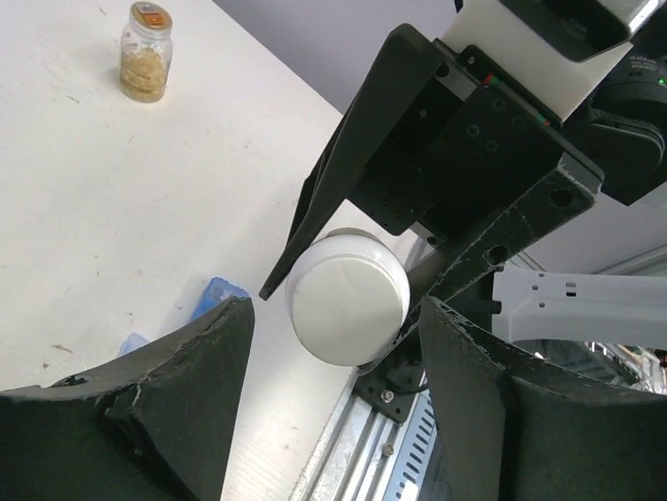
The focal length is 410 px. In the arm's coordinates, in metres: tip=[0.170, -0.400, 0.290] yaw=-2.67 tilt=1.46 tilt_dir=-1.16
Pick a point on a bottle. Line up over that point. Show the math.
Bottle: pixel (147, 47)
Spot straight below the gripper: (334, 304)
Error right in the image: about -0.122 m
Error up in the image: about 0.334 m
Image right, in the arm's axes = (cos(yaw), sin(yaw)) = (cos(-2.67), sin(-2.67)) = (-0.891, -0.454)
Image up, in the arm's axes = (-sin(yaw), cos(yaw)) = (0.454, -0.891)
Move = error right * image right + error up * image up = -0.122 * (-0.891, -0.454) + 0.334 * (0.454, -0.891) = (0.260, -0.242) m
Goal = tip + move = (0.170, -0.400) + (0.260, -0.242) = (0.430, -0.642) m
Length of the move = sqrt(0.260^2 + (-0.242)^2) = 0.355 m
Already lined up (within 0.02 m)? 0.355 >= 0.02, so no
